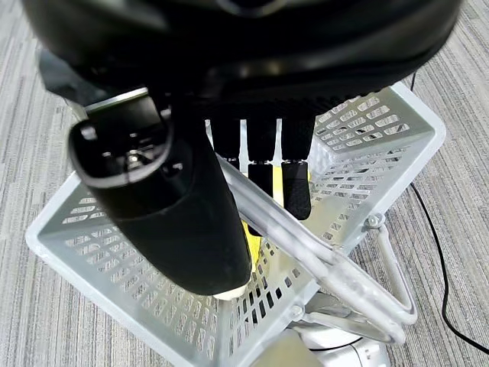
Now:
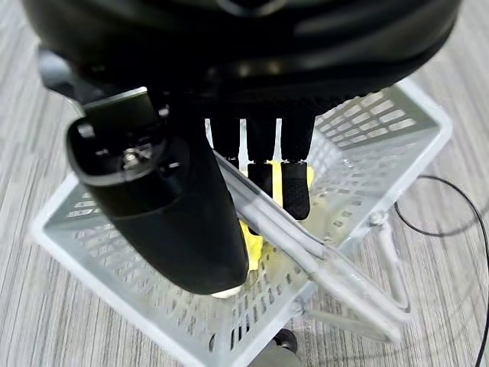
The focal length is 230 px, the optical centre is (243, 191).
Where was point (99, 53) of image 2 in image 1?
on the gripper
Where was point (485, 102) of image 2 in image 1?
hidden
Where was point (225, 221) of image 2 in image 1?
on the gripper
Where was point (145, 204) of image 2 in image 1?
on the gripper
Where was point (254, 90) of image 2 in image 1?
on the gripper
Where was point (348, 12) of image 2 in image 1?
on the gripper
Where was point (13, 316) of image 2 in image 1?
out of view
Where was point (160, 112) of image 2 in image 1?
on the gripper
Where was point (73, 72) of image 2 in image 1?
on the gripper
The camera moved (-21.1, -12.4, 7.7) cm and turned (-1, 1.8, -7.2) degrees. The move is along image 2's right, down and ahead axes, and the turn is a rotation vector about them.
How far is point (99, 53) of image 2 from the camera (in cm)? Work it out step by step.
In image 1: it moves with the camera, so can't triangulate
Depth by eye ≈ 4.5 cm
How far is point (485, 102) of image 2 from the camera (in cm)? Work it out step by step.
In image 1: hidden, so can't triangulate
Depth by eye ≈ 65.7 cm
